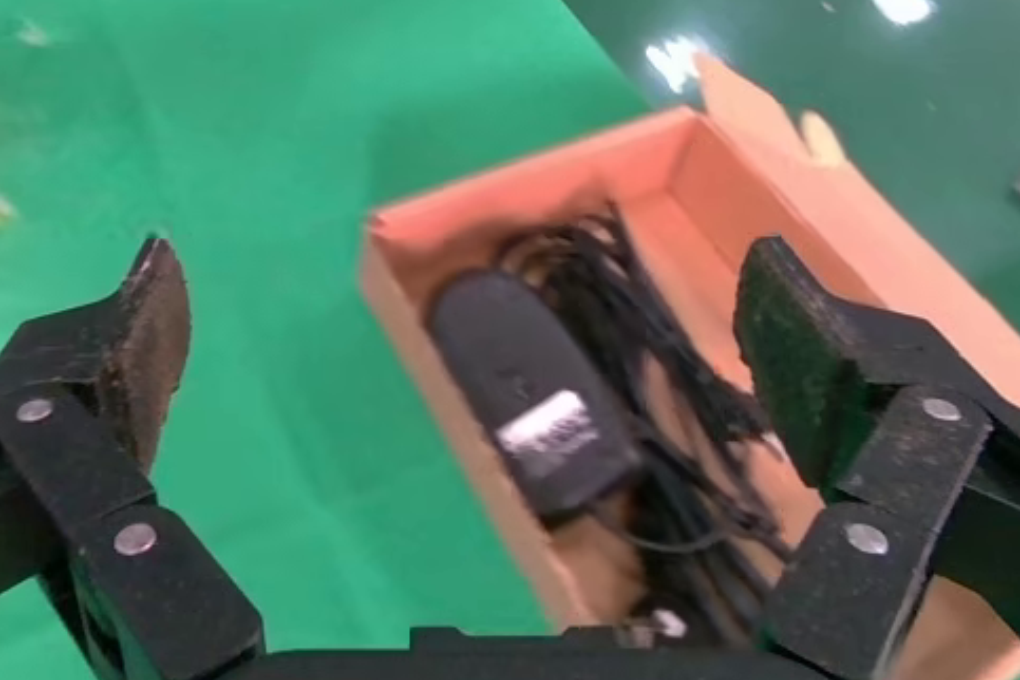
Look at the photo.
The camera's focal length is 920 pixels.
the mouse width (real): 48 mm
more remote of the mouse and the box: the box
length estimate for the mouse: 100 mm
